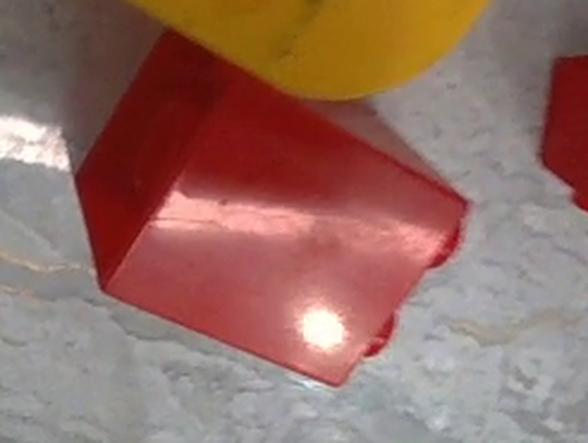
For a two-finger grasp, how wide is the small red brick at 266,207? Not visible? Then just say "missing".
1.3 inches
